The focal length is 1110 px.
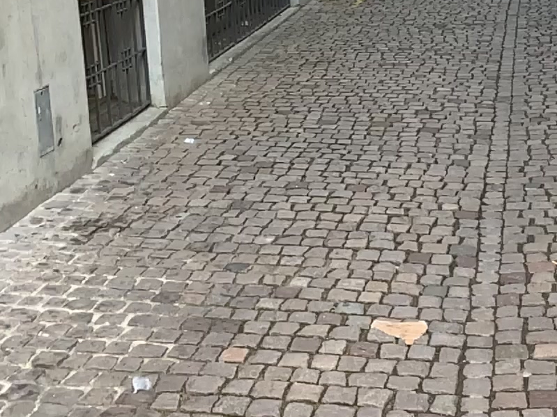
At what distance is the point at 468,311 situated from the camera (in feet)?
12.2

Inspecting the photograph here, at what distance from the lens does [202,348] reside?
11.6 feet

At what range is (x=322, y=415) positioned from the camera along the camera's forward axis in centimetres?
311

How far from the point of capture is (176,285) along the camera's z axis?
4.02m

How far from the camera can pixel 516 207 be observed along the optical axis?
4.69 metres

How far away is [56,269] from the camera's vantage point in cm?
420

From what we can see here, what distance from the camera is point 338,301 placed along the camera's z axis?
3.85 meters
